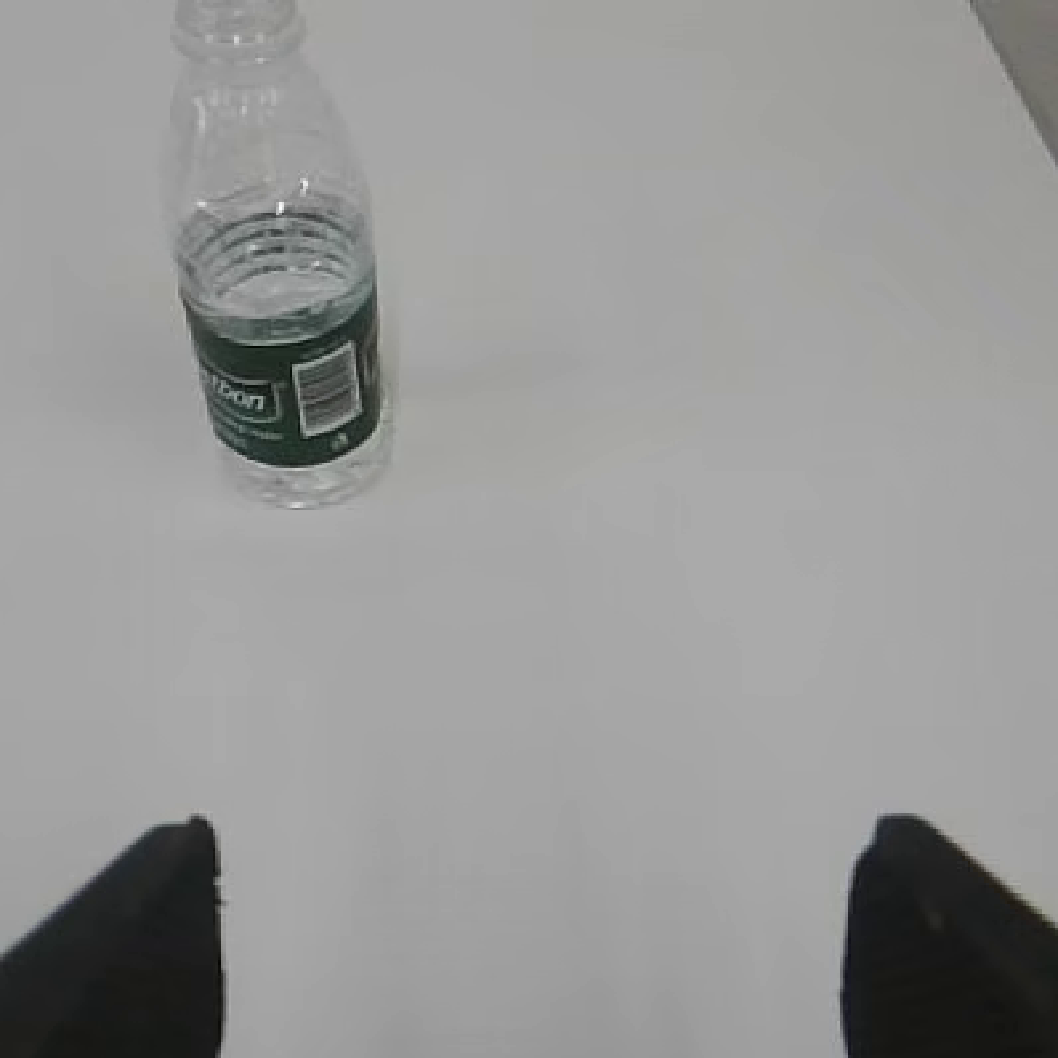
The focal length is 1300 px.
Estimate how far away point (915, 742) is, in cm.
40.8
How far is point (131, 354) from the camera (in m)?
0.490
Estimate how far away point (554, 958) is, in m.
0.362
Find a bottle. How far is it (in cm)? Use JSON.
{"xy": [283, 280], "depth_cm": 38.0}
